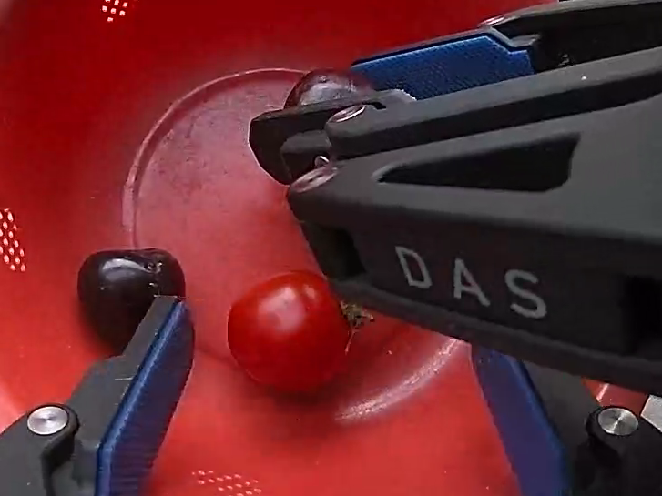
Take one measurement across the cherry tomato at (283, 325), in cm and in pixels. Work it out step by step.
True size ~ 3.2 cm
Endpoints: (253, 286), (328, 384)
Apparent size = sqrt((328 - 253)**2 + (384 - 286)**2) = 123 px
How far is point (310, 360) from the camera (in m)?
0.133
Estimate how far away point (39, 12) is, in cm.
12.8
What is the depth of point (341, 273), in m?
0.069
